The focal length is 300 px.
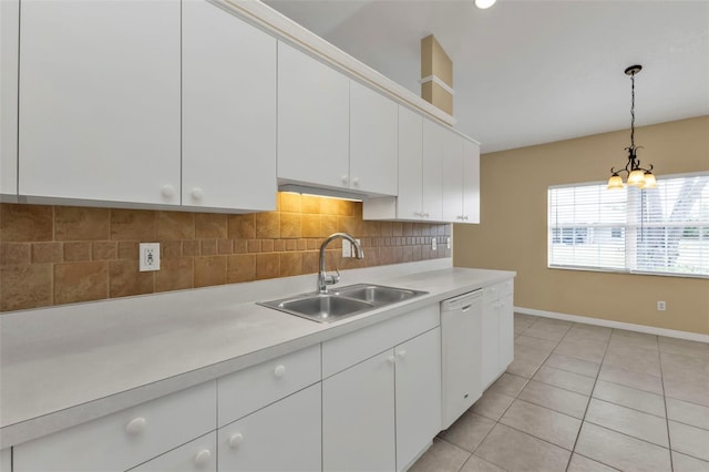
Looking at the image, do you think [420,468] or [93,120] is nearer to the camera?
[93,120]

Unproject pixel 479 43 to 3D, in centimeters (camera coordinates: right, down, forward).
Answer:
(100, -154, 243)

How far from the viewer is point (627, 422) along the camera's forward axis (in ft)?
6.95

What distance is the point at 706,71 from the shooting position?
2.72m

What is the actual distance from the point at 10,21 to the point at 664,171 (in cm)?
571

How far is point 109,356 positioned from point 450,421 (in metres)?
1.86

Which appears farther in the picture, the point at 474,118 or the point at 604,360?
the point at 474,118

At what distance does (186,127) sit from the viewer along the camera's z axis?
44.0 inches

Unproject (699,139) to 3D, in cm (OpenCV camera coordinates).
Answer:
(414, -116, 364)

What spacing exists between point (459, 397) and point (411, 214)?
50.1 inches

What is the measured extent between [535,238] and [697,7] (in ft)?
10.9

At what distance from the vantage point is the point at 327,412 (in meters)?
1.21

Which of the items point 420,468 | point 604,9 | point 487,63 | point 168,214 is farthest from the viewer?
point 487,63

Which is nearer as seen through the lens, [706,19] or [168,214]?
[168,214]

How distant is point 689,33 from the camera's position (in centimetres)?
226

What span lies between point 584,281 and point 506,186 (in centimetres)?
184

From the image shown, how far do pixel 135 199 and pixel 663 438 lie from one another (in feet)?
10.6

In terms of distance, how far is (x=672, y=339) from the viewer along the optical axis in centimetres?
374

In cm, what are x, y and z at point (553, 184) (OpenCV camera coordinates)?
(306, -79, 467)

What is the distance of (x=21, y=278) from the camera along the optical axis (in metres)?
1.04

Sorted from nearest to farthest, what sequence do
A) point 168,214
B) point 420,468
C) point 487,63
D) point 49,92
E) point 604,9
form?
1. point 49,92
2. point 168,214
3. point 420,468
4. point 604,9
5. point 487,63

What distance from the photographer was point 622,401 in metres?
2.39

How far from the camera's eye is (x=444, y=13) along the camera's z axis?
2127 mm
